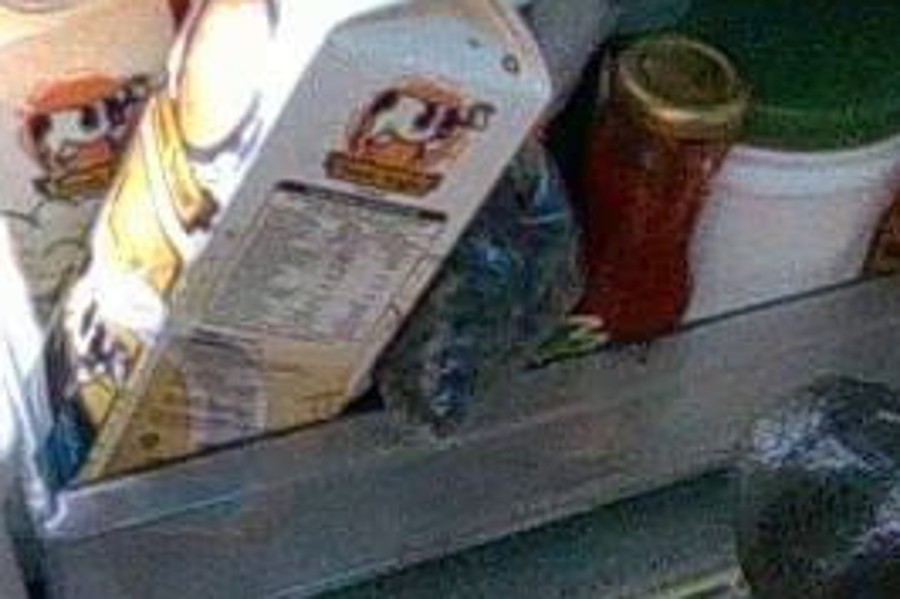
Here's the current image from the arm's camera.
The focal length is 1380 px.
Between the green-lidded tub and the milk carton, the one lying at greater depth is the green-lidded tub.
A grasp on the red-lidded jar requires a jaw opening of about 4 cm.
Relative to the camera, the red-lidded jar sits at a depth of 40 cm.
